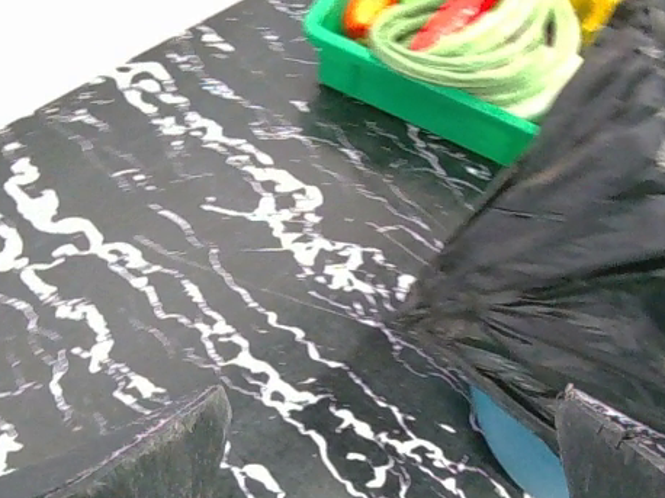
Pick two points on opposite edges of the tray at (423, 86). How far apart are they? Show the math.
Physical span ~ 20.3 cm
Edge pixels: (311, 4), (494, 161)
Apparent span = sqrt((494 - 311)**2 + (161 - 4)**2) = 241 px
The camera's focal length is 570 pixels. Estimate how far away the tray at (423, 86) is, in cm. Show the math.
Distance = focal length * physical span / apparent span = 570 * 20.3 / 241 = 48.0 cm
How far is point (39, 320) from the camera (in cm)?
38.6
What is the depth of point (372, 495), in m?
0.380
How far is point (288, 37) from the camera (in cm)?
53.4
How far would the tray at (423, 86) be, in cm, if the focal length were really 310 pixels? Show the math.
Distance = focal length * physical span / apparent span = 310 * 20.3 / 241 = 26.1 cm
